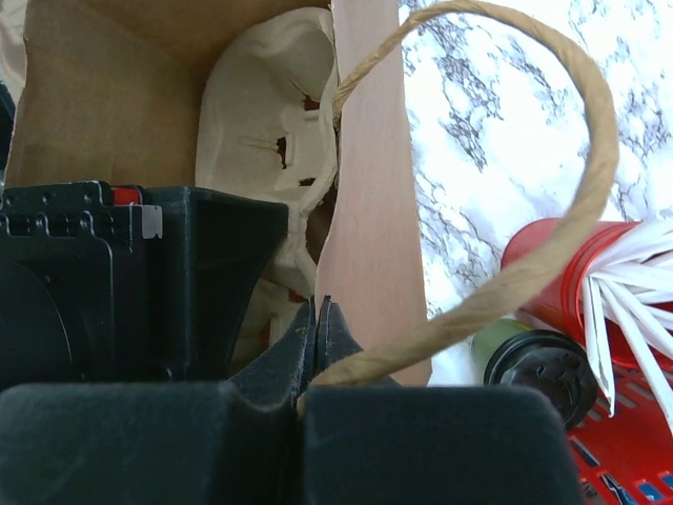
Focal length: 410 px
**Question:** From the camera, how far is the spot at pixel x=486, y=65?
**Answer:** 0.417m

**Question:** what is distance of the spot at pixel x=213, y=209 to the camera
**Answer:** 0.134m

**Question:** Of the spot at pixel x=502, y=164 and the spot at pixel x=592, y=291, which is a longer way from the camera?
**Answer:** the spot at pixel x=502, y=164

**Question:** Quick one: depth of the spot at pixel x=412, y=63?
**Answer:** 0.420m

